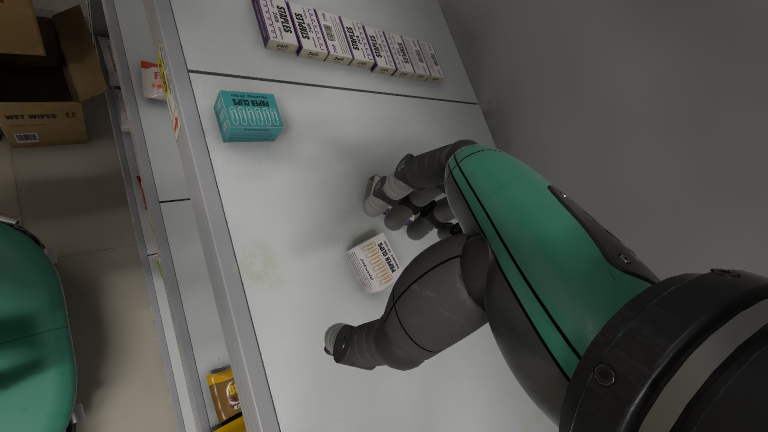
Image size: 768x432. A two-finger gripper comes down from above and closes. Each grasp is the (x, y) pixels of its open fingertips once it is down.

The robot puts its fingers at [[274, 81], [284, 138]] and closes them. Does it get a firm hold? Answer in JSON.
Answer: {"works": false, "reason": "slips"}

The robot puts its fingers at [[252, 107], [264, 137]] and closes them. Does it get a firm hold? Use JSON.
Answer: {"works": false, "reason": "too_narrow"}

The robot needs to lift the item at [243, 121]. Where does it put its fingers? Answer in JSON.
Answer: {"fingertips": [[204, 95], [285, 139]]}

